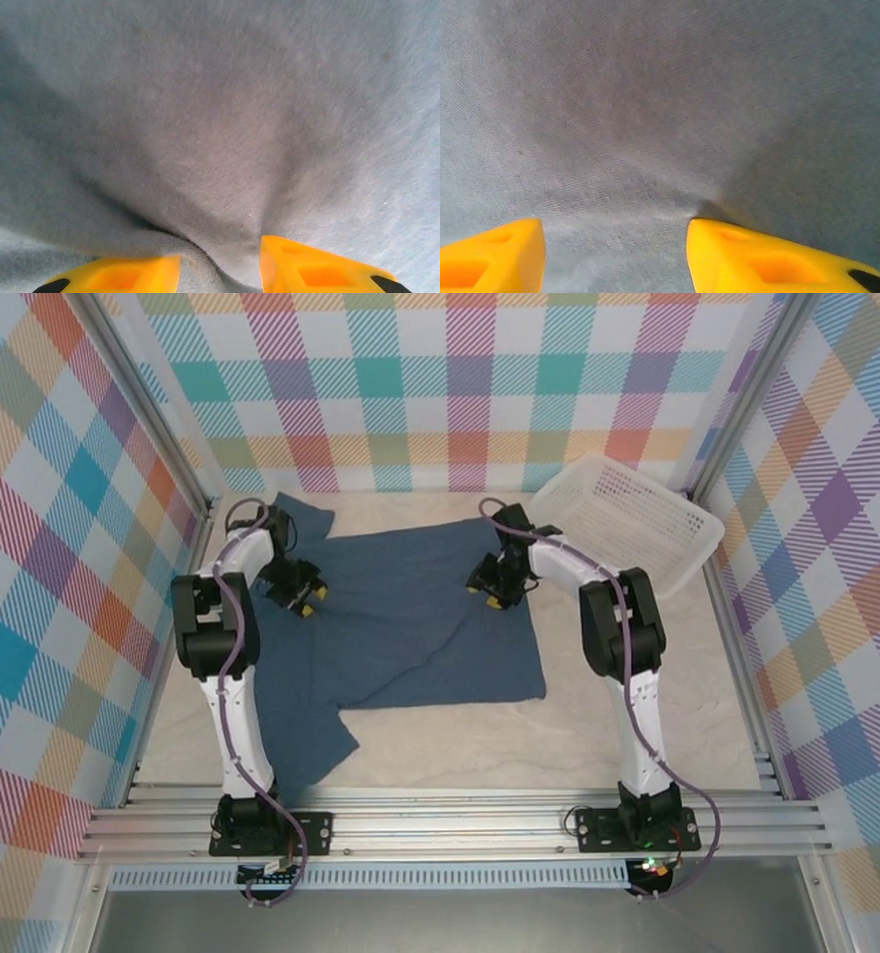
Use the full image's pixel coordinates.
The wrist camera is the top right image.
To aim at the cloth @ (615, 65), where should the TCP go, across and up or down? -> left: 0.000 meters and up: 0.044 meters
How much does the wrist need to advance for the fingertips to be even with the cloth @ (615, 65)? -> 0.009 meters
